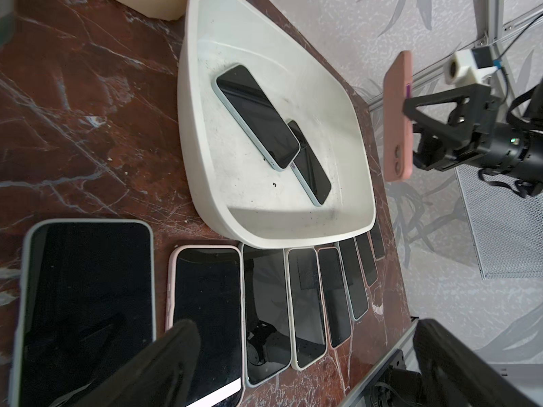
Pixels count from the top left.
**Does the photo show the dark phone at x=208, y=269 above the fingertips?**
yes

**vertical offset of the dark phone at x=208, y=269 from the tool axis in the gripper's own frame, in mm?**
down: 76mm

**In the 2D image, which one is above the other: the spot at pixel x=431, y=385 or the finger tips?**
the finger tips

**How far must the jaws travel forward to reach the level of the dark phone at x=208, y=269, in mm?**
119mm

